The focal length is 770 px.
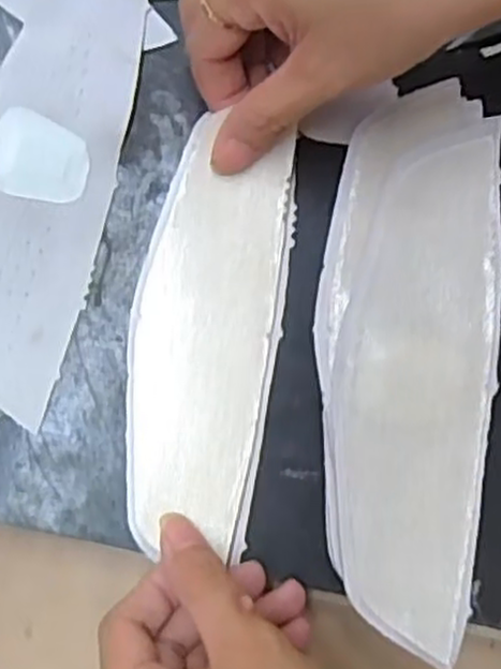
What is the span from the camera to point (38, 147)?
294 millimetres

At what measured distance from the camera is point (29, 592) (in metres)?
0.31

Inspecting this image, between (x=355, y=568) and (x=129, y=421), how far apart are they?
0.323 ft

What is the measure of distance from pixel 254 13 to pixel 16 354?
15.1cm

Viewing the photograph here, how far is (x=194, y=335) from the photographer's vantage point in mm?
297

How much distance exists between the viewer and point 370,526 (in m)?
0.29

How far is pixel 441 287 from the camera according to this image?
29.8 cm

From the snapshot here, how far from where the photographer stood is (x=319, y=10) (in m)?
0.25

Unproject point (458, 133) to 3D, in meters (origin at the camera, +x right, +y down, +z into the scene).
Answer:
(0.080, -0.079, 0.311)

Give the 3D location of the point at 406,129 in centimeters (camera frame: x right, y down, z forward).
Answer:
(6.0, -8.1, 31.1)

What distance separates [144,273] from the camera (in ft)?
0.98

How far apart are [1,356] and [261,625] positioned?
13.9 centimetres

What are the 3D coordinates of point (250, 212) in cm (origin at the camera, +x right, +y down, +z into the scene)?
(-0.1, -4.8, 30.4)

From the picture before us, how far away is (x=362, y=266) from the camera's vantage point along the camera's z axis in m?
0.30

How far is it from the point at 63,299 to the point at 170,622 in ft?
0.42

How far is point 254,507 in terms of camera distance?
0.969ft

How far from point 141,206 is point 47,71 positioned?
0.07 metres

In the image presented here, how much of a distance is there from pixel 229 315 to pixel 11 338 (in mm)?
85
